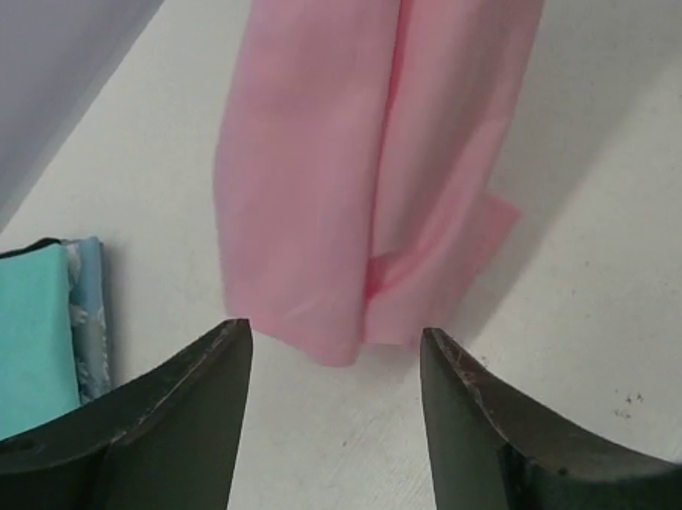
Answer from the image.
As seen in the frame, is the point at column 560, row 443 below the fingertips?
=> Yes.
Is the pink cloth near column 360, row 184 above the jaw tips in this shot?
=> Yes.
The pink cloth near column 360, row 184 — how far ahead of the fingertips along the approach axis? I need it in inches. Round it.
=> 7 inches along the approach axis.
